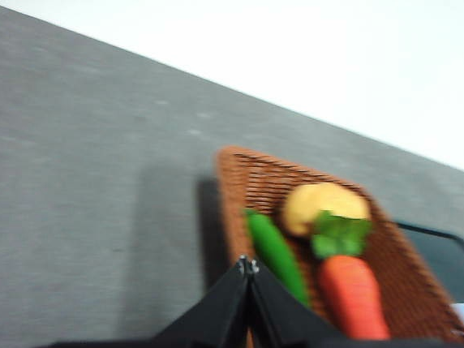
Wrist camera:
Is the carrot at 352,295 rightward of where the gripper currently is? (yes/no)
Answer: yes
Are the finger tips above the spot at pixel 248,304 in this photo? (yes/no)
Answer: yes
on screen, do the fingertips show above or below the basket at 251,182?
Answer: below
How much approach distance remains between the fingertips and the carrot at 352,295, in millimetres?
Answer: roughly 130 mm
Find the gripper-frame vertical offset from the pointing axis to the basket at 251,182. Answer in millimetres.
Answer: 52 mm down
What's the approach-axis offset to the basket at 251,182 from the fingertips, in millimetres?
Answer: roughly 254 mm
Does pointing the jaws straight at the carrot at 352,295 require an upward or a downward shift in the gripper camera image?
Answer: down
